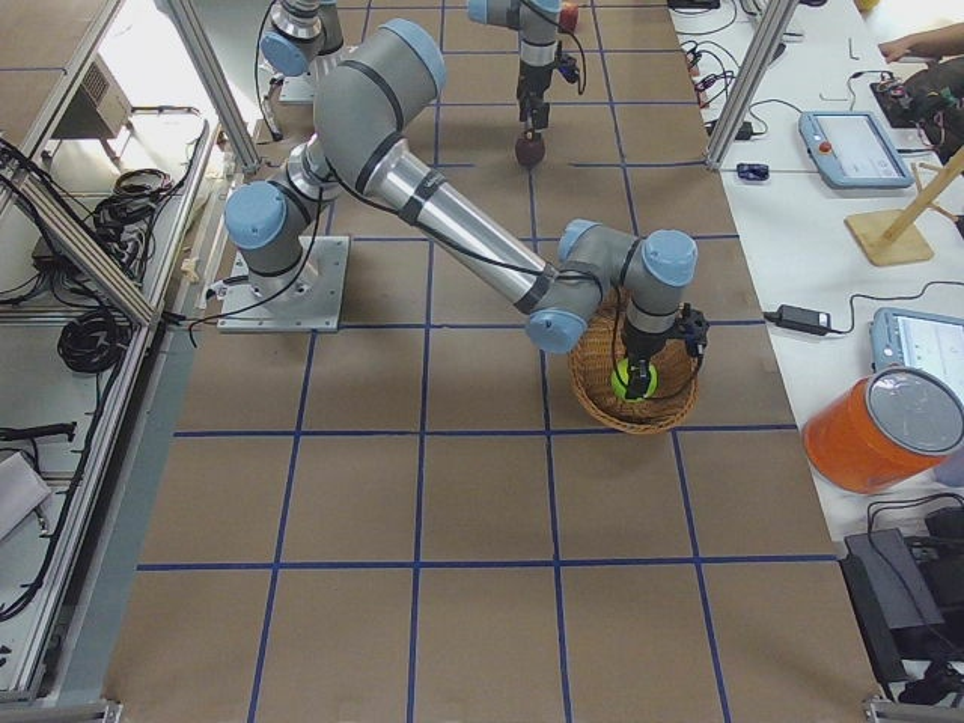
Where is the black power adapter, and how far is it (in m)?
(793, 318), 1.254 m
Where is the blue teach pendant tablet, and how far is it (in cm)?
(850, 151), 152.0 cm
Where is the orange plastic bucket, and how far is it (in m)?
(884, 428), 0.920 m
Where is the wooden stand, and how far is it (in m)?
(887, 238), 1.371 m
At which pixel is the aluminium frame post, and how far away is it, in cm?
(773, 32), 109.8 cm
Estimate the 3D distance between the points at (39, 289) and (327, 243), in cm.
147.3
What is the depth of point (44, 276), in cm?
204.0
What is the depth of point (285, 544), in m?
0.964
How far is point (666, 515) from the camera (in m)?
0.982
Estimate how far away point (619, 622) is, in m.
0.900
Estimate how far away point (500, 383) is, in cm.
111.6
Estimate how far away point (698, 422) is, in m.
1.066
